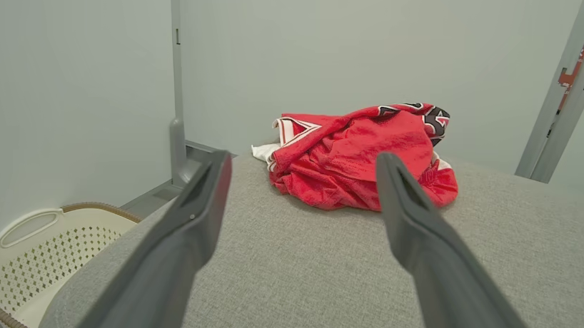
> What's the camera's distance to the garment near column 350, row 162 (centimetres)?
37.3 cm or so.
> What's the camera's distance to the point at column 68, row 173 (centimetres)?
67.6 cm or so.
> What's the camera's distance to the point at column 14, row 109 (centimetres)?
54.6 cm or so.
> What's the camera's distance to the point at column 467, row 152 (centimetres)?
83.5 cm or so.
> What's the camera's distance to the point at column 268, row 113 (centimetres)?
100.7 cm or so.
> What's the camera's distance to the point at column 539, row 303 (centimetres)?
29.3 cm or so.
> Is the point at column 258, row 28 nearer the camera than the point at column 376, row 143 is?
No.
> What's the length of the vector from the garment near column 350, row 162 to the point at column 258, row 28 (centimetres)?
About 67.4 cm.
